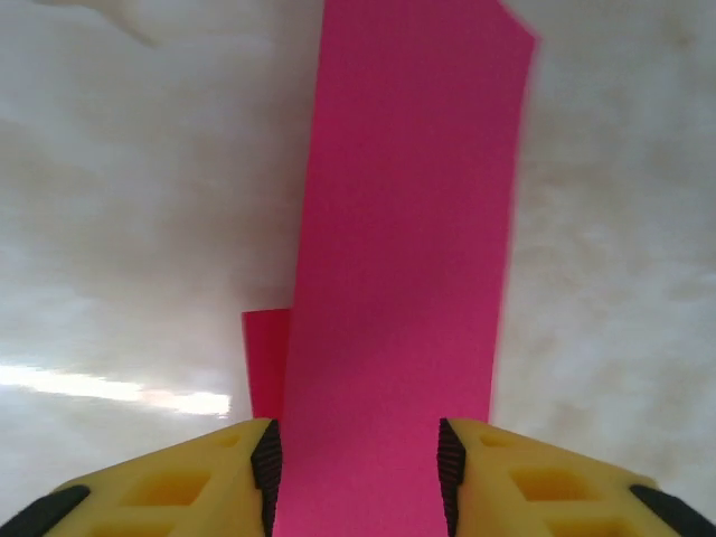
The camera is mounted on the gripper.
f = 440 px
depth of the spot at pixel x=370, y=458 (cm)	16.0
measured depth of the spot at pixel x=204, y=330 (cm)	14.1
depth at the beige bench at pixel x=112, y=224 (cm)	12.5
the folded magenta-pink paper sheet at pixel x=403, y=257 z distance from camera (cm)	15.3
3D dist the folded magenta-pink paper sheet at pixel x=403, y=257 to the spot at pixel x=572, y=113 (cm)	9.0
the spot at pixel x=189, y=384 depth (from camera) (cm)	14.3
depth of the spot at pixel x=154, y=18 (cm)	11.7
